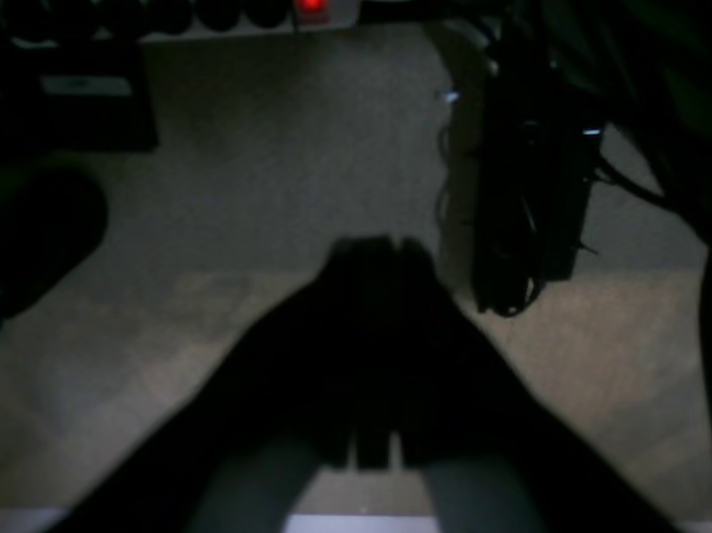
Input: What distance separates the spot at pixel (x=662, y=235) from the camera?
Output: Approximately 78.0 cm
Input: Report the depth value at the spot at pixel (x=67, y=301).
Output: Approximately 85.9 cm
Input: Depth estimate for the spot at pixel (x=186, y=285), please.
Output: Approximately 82.7 cm
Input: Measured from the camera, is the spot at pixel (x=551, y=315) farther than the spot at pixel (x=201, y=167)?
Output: Yes
